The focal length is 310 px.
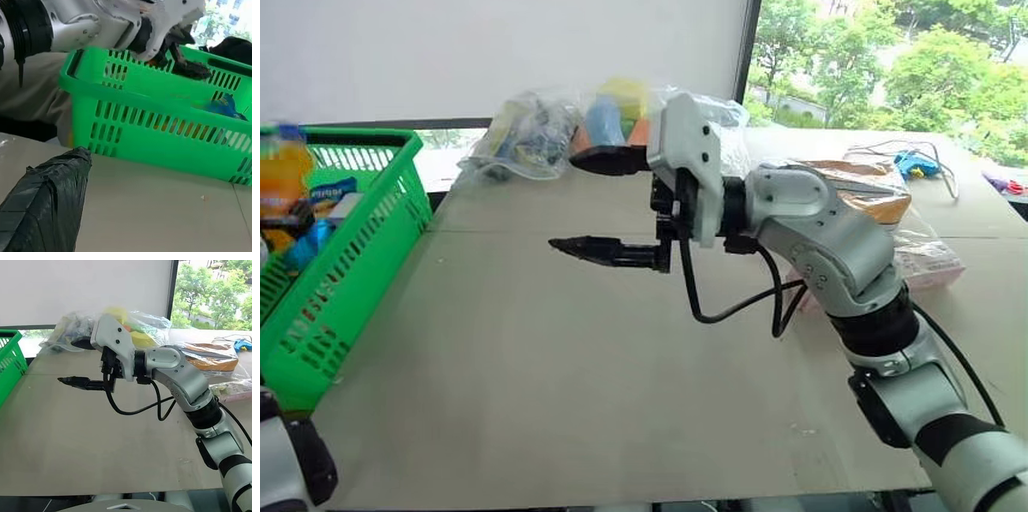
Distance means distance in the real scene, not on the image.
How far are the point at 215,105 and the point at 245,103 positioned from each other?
7.4cm

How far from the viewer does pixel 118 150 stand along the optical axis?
1.554 feet

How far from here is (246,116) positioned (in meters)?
0.69

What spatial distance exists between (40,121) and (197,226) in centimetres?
53.3

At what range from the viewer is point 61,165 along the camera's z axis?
0.280ft

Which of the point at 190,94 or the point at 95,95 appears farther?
the point at 190,94

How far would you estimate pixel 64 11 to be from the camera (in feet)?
1.00

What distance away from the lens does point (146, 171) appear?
0.48 metres

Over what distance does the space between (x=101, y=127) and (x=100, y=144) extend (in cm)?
3.5

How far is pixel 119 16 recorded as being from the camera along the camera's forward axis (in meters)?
0.34

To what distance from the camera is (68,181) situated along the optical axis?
0.272ft

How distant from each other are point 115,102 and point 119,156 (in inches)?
4.29

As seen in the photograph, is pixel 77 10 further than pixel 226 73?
No

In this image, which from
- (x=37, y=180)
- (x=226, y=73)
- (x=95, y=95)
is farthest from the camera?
(x=226, y=73)

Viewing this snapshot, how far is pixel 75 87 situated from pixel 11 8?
0.12 meters

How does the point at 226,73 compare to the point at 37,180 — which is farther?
the point at 226,73

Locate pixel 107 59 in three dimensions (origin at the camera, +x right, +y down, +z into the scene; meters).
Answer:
(-0.038, -0.144, 0.693)

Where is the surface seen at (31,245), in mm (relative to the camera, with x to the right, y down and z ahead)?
(-18, 23, 62)

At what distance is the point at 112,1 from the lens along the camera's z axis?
34.1 centimetres

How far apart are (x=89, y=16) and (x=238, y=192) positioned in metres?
0.36

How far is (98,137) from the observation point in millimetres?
457

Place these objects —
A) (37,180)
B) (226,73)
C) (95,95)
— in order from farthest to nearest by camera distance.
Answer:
(226,73) > (95,95) > (37,180)

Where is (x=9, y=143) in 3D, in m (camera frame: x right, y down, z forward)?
(-0.163, 0.025, 0.457)
